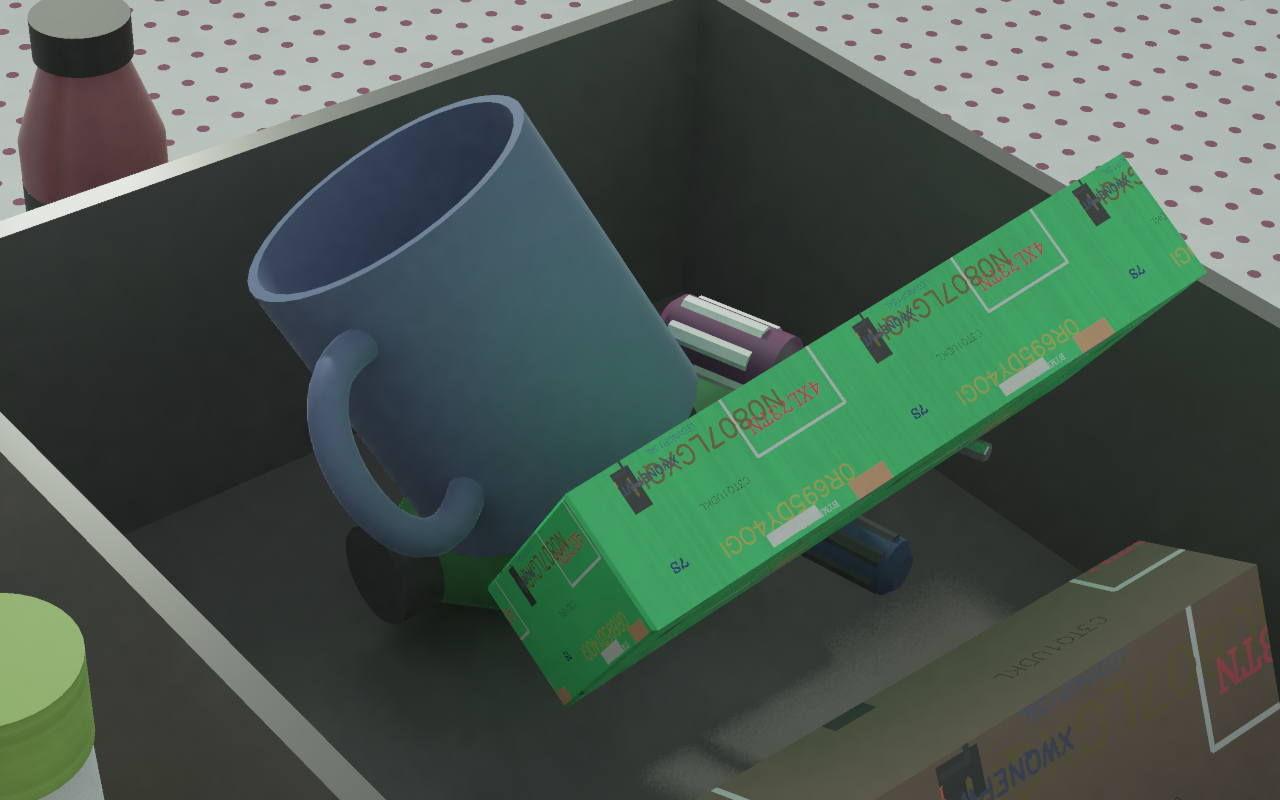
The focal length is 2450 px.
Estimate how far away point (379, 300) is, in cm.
59.5
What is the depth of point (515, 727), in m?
0.68
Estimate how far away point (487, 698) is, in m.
0.69
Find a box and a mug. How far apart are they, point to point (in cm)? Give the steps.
Box: pixel (837, 428), depth ≈ 55.2 cm
Mug: pixel (466, 332), depth ≈ 60.1 cm
Difference in the image plane ≈ 9.0 cm
Depth difference = 60.1 - 55.2 = 4.9 cm
Distance = sqrt(difference in the image plane^2 + depth difference^2) = sqrt(9.0^2 + 4.9^2) = 10.2 cm
